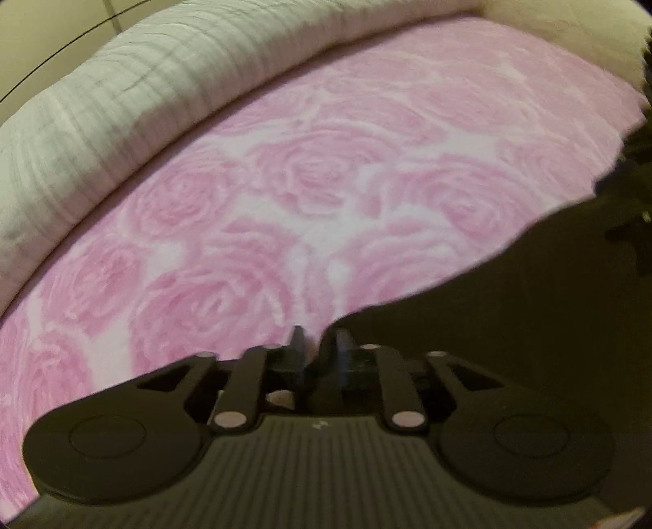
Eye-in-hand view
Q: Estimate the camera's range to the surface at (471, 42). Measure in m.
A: 0.424 m.
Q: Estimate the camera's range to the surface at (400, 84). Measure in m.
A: 0.318 m.
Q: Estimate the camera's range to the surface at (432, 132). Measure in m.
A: 0.255 m.
